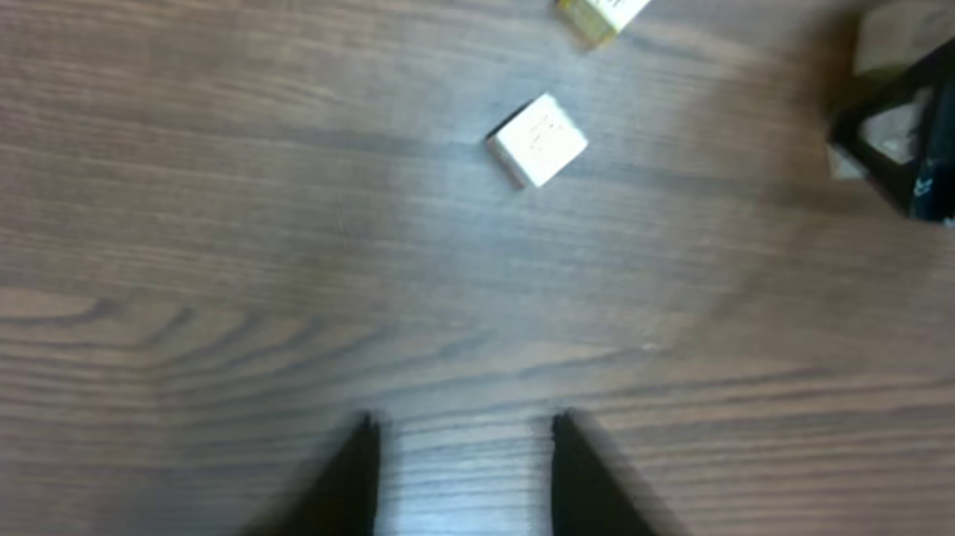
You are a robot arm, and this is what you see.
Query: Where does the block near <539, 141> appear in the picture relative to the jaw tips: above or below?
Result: The block near <539, 141> appears above the jaw tips in the picture.
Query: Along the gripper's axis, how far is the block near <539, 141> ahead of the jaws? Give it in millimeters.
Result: Close to 185mm.
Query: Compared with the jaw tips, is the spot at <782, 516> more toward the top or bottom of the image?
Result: The spot at <782, 516> is nearer the bottom of the image than the jaw tips.
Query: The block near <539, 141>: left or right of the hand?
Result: Easy: right.
